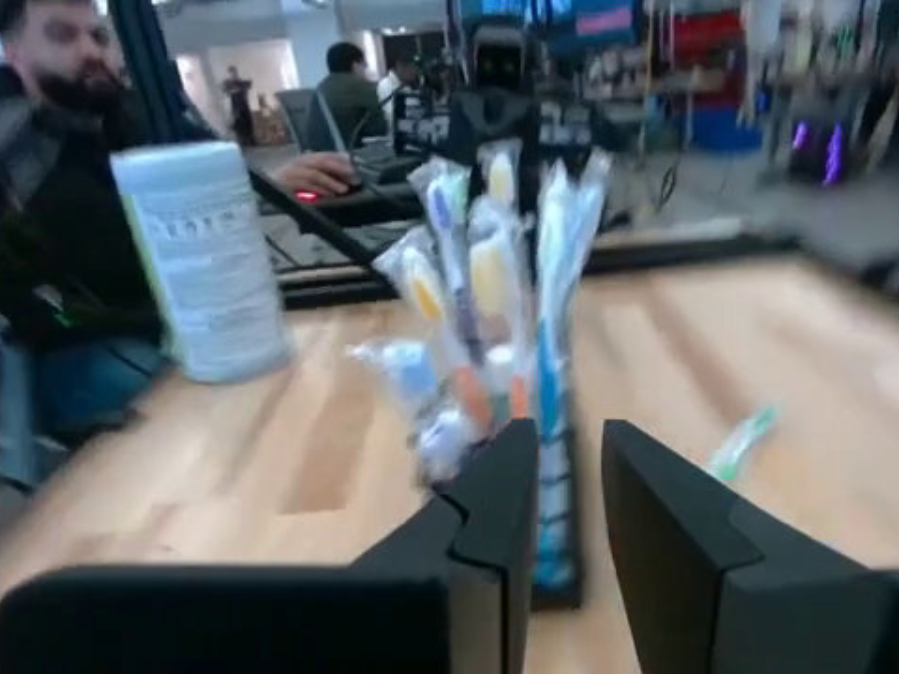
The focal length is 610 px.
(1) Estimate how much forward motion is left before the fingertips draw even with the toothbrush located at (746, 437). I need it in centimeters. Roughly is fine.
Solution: 27 centimeters
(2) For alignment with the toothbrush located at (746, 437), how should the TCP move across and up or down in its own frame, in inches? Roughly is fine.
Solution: Right by 6 inches; down by 6 inches
